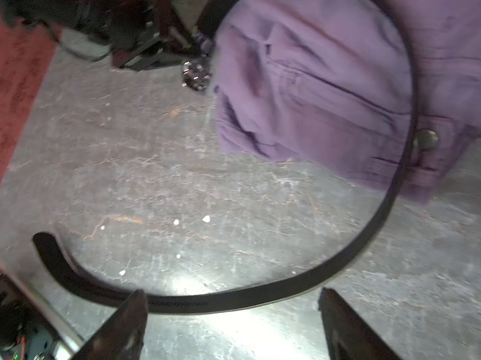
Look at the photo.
The side of the gripper that the small round button is on is the right.
From the hand camera's perspective, the small round button is offset from the gripper centerline by 19 mm up.
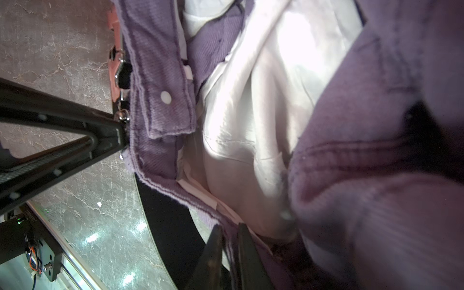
The side of the gripper that the small round button is on is the left.
From the hand camera's perspective, the small round button is offset from the gripper centerline by 66 mm up.
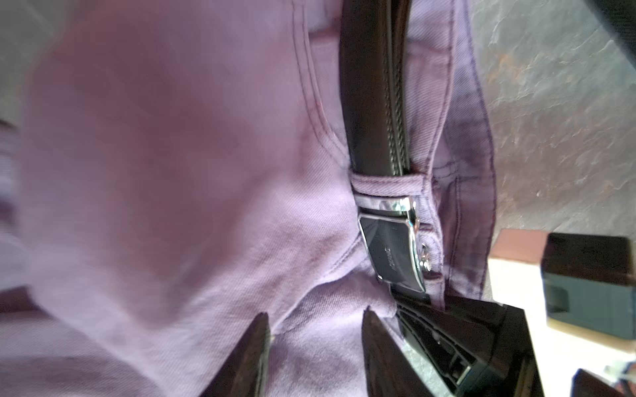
The side of the gripper that the silver buckle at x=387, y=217 is on is the right.
From the hand camera's perspective, the silver buckle is offset from the gripper centerline by 13 mm up.
